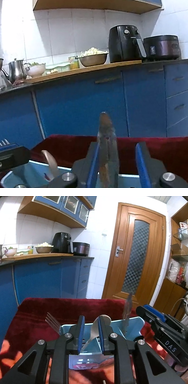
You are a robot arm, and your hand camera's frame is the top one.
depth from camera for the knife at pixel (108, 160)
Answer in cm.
14.1 cm
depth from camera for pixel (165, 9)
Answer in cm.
129.3 cm
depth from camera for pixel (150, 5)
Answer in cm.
126.7 cm
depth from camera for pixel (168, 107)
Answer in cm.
110.8 cm
